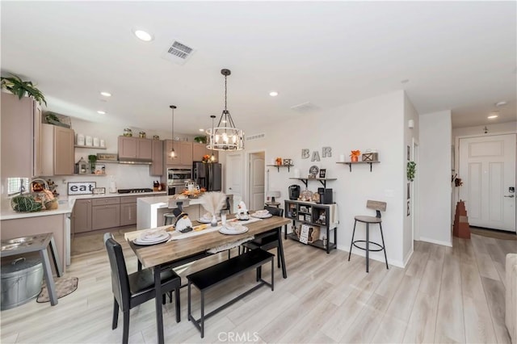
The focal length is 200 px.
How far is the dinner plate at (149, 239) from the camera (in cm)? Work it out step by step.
Opposite edges: (133, 242), (170, 236)
Actual span ~ 34.4 cm
Span in the image = sqrt((170 - 133)**2 + (242 - 236)**2) = 37 px
Distance from the camera = focal length * actual span / span in the image = 200 * 34.4 / 37 = 185.9 cm
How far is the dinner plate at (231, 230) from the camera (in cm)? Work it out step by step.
Opposite edges: (218, 230), (248, 229)
Actual span ~ 31.5 cm
Span in the image = sqrt((248 - 218)**2 + (230 - 229)**2) = 30 px
Distance from the camera = focal length * actual span / span in the image = 200 * 31.5 / 30 = 210.0 cm
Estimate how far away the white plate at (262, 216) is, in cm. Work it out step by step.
Opposite edges: (250, 216), (271, 216)
Actual span ~ 29.4 cm
Span in the image = 271 - 250 = 21 px
Distance from the camera = focal length * actual span / span in the image = 200 * 29.4 / 21 = 280.0 cm
